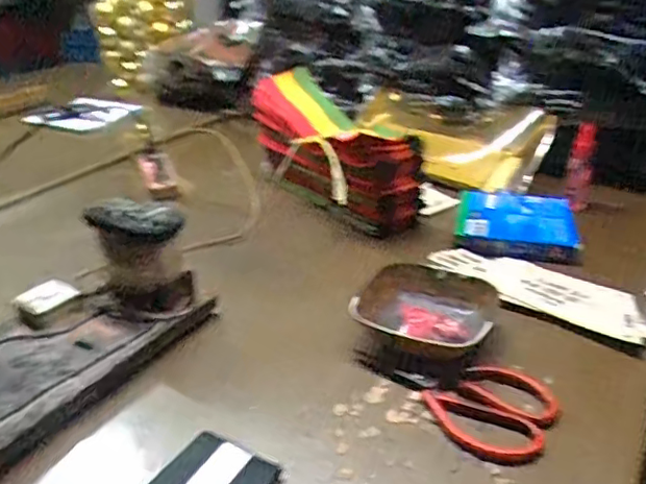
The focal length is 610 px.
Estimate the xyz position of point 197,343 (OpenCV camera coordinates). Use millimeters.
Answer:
(-124, 100, 597)

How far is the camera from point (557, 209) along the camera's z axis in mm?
823

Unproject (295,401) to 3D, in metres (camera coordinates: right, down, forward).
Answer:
(-0.025, 0.142, 0.543)

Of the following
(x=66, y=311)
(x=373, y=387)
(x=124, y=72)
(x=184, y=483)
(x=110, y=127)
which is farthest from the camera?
(x=124, y=72)

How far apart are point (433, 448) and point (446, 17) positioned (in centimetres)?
78.7

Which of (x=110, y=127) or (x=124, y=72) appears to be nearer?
(x=110, y=127)

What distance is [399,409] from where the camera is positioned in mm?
525

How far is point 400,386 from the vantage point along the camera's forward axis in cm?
54.2

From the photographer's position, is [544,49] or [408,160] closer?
[408,160]

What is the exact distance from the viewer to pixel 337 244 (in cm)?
81.2

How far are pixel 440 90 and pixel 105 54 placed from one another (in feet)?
2.992

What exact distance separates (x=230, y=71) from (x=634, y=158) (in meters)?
0.796

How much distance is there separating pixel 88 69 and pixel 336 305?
1203mm

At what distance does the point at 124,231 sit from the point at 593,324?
0.476m

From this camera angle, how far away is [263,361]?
58.8 cm

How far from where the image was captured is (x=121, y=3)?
1.488 m

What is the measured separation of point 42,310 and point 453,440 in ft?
1.345

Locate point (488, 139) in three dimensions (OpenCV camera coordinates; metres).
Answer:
(0.274, -0.170, 1.005)

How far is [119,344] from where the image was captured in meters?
0.572

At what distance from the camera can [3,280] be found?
2.716 ft

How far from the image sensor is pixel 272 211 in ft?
2.784

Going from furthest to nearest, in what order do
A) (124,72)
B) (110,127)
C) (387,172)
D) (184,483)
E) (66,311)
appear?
(124,72) → (110,127) → (387,172) → (66,311) → (184,483)

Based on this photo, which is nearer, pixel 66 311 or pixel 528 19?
pixel 66 311
